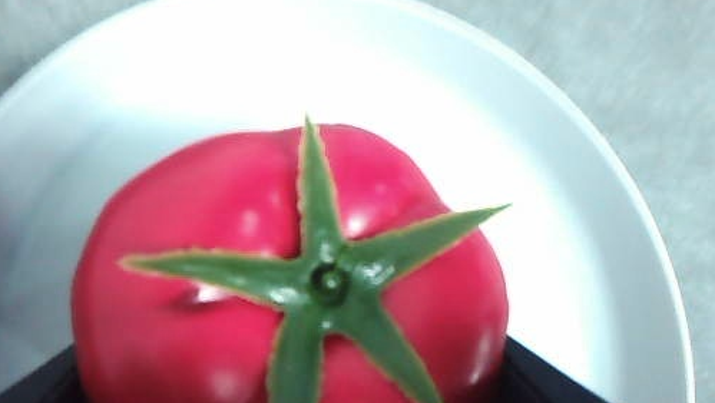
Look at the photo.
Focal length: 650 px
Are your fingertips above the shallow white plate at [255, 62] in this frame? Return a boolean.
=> False.
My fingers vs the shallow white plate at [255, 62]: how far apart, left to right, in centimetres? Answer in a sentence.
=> The left-right offset of the shallow white plate at [255, 62] with respect to the end effector is 1.2 cm left.
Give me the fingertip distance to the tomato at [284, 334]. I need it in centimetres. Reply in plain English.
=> Straight-line range from the fingertips to the tomato at [284, 334]: 2.1 cm.
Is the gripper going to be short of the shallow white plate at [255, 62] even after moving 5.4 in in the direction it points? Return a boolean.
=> false
